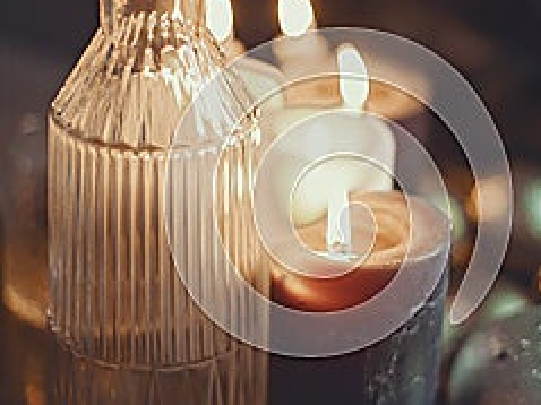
<question>Let me know whether the white pillar candle near [324, 150] is farther from the camera than 70 inches. Yes or no?</question>
<answer>no</answer>
<question>distance camera the transparent glass vessel near [116, 191]
Use inches. No need to be exact. Don't use digits.</question>
<answer>thirty-five inches</answer>
<question>Looking at this photo, what's the depth of the lit candle near [358, 388]? Use inches. No need to be exact. Don't use digits.</question>
<answer>thirty-five inches</answer>
